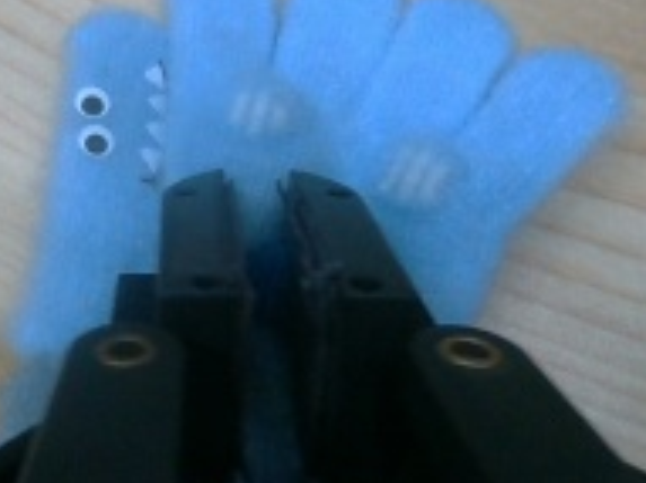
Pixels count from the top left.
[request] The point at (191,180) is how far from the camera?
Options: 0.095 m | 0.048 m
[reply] 0.095 m
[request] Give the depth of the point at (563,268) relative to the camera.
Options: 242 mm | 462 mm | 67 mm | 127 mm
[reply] 127 mm
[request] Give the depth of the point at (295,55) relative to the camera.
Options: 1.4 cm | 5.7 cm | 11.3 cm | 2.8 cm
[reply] 11.3 cm
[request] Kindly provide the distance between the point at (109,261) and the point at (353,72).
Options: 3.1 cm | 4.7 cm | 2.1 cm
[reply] 4.7 cm
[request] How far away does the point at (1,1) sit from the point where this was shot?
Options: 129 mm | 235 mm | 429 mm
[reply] 129 mm
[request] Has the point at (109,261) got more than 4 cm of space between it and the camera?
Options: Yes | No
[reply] Yes
